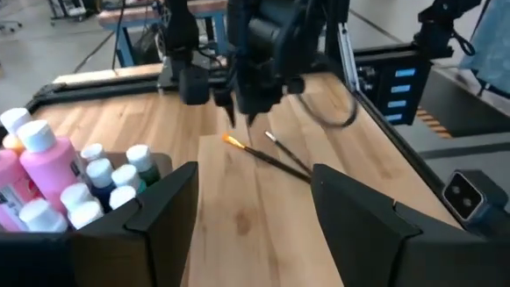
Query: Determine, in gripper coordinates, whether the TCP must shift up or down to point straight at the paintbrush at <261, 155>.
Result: down
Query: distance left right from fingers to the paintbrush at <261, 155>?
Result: right 3.8 centimeters
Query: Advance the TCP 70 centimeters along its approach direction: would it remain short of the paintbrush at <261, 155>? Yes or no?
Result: no
